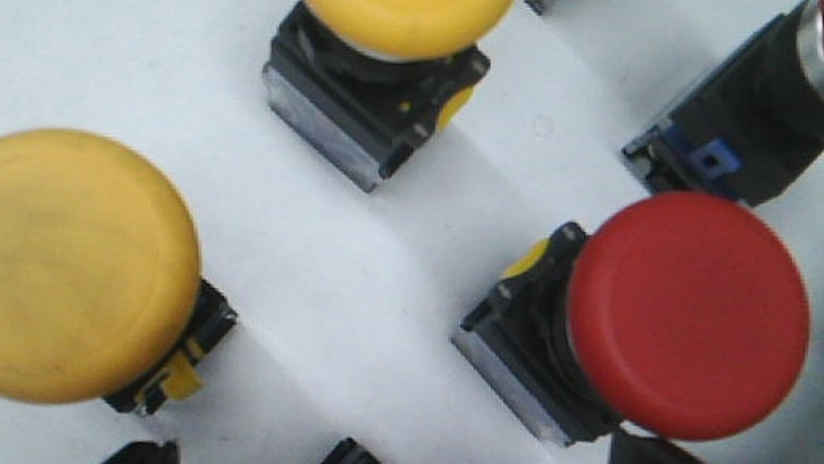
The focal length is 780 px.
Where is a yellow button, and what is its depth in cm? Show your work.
Position in the image: (51, 262)
Opposite edges: (53, 131), (53, 401)
Size in the image = 401 - 131 = 270 px
Physical size: about 3.7 cm
Depth = focal length * physical size / size in the image = 780 * 3.7 / 270 = 10.7 cm
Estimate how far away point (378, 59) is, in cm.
13.6
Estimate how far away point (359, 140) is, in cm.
16.5
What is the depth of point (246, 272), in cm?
18.4
